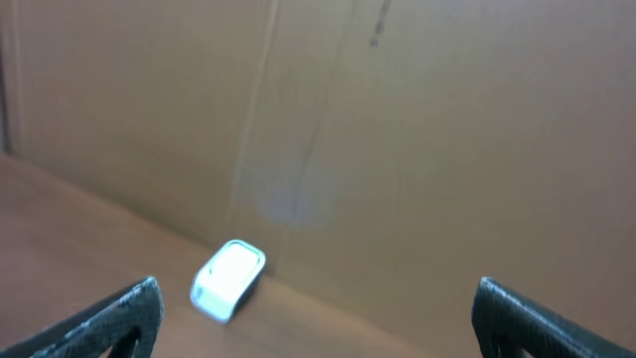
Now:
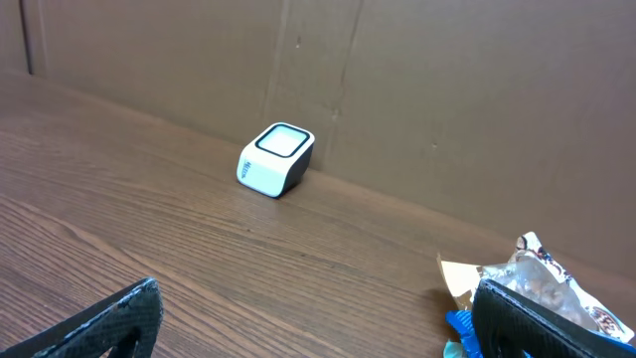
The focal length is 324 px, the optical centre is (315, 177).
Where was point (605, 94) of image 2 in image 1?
[511, 249]
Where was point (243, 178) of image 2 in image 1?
[196, 301]
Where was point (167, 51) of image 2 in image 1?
[138, 153]
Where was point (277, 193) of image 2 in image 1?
[227, 316]
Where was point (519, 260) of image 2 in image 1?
out of view
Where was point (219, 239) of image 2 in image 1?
out of view
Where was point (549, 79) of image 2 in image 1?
[467, 230]
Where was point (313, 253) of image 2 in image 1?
out of view
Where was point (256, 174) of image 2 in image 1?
[208, 302]
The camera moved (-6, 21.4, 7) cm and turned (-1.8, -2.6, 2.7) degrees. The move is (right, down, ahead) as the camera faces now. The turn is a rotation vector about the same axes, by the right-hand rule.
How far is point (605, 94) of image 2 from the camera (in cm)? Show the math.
Match in image 1: (511, 249)
Lens distortion: small
With the camera's turn undone = (511, 249) rotated by (1.8, 2.6, -2.7) degrees = (533, 230)
Parallax in y = 230 - 94 = 136 px
Pixels from centre = 230 - 177 = 53 px
Depth = (focal length * move down - pixels from centre * move ahead) / parallax = (324 * 21.4 - 53 * 7) / 136 = (6933.6 - 371) / 136 = 6562.6 / 136 = 48.3 cm
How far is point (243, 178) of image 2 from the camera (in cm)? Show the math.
Match in image 1: (196, 301)
Lens distortion: small
With the camera's turn undone = (196, 301) rotated by (1.8, 2.6, -2.7) degrees = (219, 293)
Parallax in y = 293 - 178 = 115 px
Pixels from centre = 293 - 177 = 116 px
Depth = (focal length * move down - pixels from centre * move ahead) / parallax = (324 * 21.4 - 116 * 7) / 115 = (6933.6 - 812) / 115 = 6121.6 / 115 = 53.2 cm
